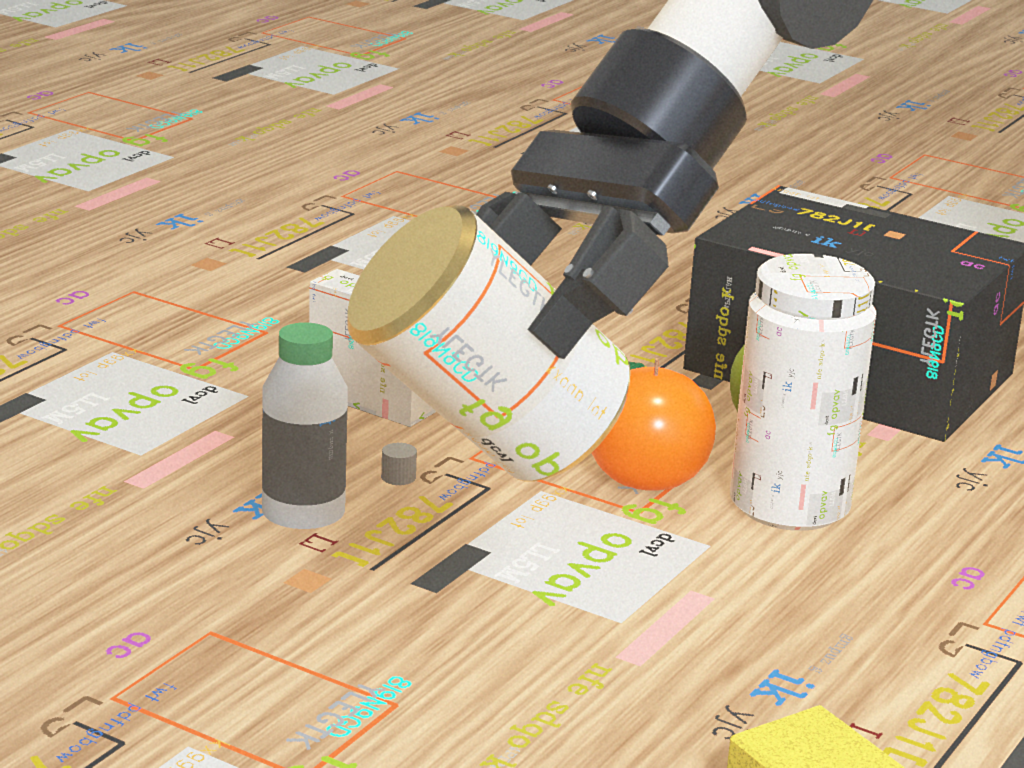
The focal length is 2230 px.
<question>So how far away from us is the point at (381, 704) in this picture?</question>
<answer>3.6 ft</answer>
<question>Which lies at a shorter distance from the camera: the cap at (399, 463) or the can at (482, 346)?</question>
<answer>the can</answer>
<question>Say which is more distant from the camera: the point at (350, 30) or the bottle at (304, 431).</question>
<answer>the point at (350, 30)</answer>
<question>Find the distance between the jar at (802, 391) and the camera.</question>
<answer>4.1 ft</answer>
